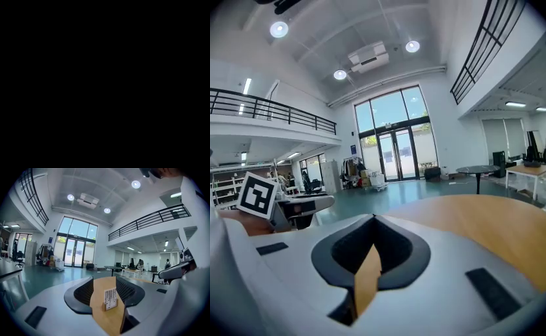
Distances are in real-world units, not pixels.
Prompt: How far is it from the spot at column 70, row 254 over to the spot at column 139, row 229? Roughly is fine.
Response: About 16 feet.

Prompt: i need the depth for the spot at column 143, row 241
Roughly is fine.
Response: About 10 feet.

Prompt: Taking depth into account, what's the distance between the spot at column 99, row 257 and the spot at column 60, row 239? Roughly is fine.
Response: About 12 feet.

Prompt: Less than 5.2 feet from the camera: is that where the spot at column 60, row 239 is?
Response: No.

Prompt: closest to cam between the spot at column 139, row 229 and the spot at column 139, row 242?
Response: The spot at column 139, row 229.

